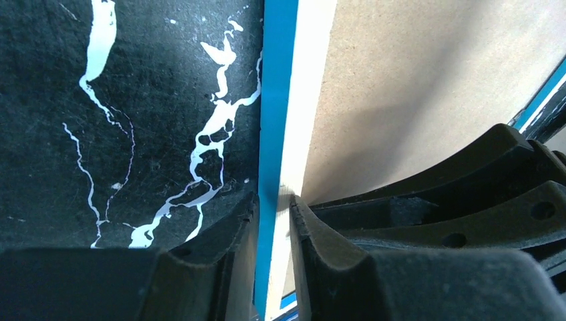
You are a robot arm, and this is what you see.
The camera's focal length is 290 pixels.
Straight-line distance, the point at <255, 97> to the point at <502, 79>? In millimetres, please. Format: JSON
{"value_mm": 217}
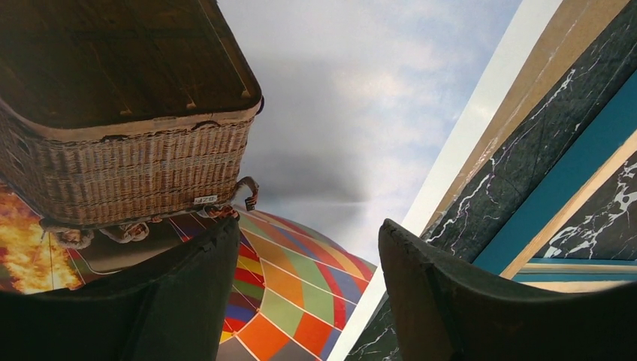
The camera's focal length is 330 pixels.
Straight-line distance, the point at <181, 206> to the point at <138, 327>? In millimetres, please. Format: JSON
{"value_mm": 77}
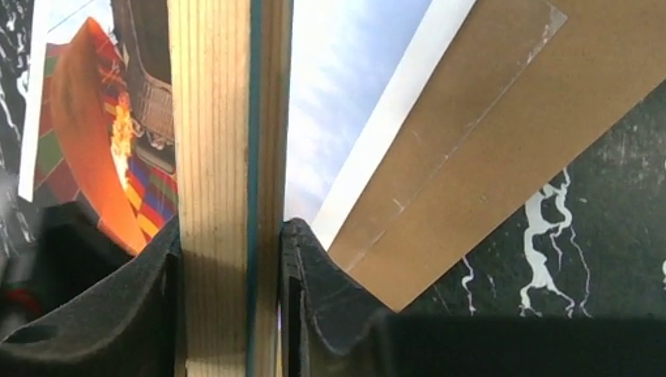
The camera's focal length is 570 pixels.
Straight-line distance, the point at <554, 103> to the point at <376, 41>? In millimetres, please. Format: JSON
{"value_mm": 85}
